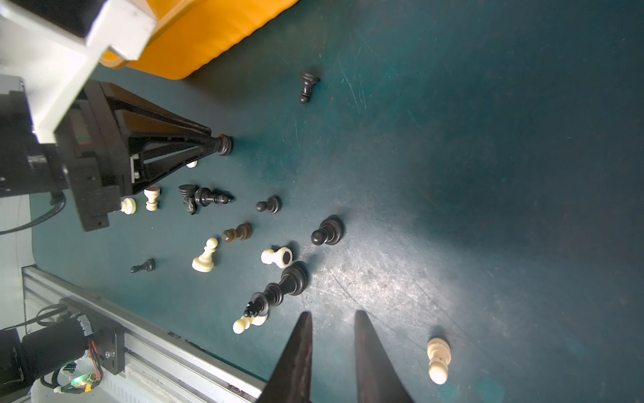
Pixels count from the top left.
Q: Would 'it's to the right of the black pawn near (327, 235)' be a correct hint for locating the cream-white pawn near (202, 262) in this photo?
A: no
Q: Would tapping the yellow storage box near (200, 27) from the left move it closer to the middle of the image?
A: yes
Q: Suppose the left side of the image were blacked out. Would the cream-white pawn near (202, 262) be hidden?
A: yes
